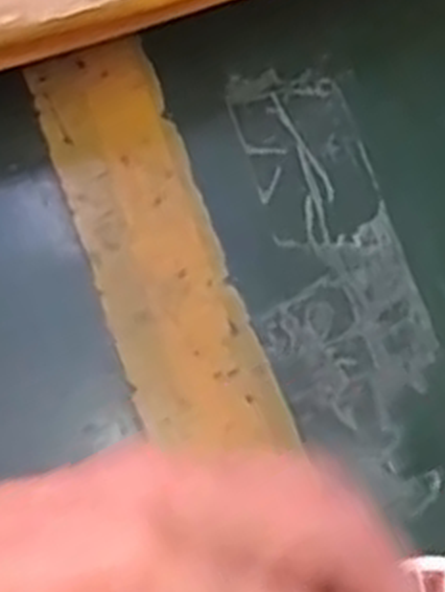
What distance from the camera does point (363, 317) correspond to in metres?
0.396

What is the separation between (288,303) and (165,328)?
0.046 metres

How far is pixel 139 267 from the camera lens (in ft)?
1.325

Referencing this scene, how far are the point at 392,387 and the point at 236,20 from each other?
6.39 inches

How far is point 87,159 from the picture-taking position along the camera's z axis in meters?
0.419

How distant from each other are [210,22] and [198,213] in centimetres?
8.3

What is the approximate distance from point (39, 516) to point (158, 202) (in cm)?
19.2

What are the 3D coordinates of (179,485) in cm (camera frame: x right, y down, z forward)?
(-0.9, 4.1, 23.9)

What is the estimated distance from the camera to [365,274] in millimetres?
401

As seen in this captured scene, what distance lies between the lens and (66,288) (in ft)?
1.317

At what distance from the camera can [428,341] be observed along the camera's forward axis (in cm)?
39.2

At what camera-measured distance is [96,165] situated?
417 millimetres

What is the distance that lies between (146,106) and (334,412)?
14.2 centimetres

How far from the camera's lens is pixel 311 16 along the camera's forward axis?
437 millimetres

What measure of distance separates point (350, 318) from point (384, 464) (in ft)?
0.179

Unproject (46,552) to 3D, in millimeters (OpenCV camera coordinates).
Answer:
(-36, 53, 230)

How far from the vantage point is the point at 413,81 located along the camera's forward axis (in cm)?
43.4

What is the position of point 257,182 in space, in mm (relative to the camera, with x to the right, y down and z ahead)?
(14, -44, 417)

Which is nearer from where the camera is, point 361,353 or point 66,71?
point 361,353
